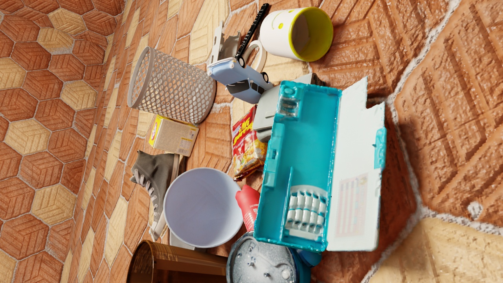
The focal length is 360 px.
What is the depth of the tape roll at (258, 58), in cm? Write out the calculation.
Edges: (258, 40), (244, 61)
True size parallel to the image plane ≈ 5.7 cm
Apparent size = √((258 - 244)² + (61 - 40)²) = 25 px
Depth = focal length × true size / apparent size = 360 × 5.7 / 25 = 82.1 cm
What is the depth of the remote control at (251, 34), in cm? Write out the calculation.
Edges: (267, 3), (236, 60)
True size parallel to the image plane ≈ 14.5 cm
Apparent size = √((267 - 236)² + (60 - 3)²) = 65 px
Depth = focal length × true size / apparent size = 360 × 14.5 / 65 = 80.3 cm
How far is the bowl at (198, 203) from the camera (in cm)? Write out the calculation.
Edges: (203, 167), (203, 248)
True size parallel to the image plane ≈ 15.3 cm
Apparent size = 248 - 167 = 81 px
Depth = focal length × true size / apparent size = 360 × 15.3 / 81 = 68.0 cm
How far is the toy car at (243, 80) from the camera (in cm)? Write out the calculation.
Edges: (209, 65), (264, 92)
True size parallel to the image plane ≈ 11.0 cm
Apparent size = √((264 - 209)² + (92 - 65)²) = 61 px
Depth = focal length × true size / apparent size = 360 × 11.0 / 61 = 64.9 cm
